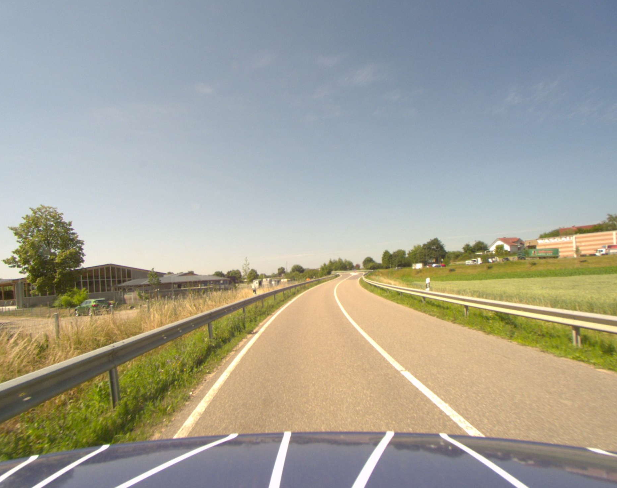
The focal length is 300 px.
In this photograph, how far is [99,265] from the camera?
58470mm

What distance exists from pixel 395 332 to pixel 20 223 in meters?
53.6

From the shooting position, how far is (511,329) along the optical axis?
8257 mm

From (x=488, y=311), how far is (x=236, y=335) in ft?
23.2

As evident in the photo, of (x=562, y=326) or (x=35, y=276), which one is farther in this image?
(x=35, y=276)

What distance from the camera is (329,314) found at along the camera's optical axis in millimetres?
12855

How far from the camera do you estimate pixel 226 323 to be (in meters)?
10.2

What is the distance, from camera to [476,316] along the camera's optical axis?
1061cm

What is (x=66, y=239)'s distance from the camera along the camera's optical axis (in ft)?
138

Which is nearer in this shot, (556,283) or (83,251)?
(556,283)

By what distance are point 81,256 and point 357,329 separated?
49.8 meters

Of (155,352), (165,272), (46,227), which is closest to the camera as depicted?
(155,352)

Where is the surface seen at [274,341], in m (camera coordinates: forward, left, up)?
(7.59, 0.92, -2.52)

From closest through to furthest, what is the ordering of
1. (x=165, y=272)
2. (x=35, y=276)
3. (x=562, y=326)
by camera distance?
(x=562, y=326)
(x=35, y=276)
(x=165, y=272)

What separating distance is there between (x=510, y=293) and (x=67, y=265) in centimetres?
5090

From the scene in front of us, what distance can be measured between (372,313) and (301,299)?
8765 mm

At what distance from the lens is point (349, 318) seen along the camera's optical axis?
1141 cm

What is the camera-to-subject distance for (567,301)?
16137 millimetres

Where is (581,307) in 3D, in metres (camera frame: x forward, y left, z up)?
(15.21, -12.97, -3.08)

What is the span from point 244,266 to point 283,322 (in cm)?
2479

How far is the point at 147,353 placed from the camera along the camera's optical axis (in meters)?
4.42

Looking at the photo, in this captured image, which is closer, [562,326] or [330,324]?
[562,326]

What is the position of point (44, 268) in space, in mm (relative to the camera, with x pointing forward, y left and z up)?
(40352, 37601, -3313)
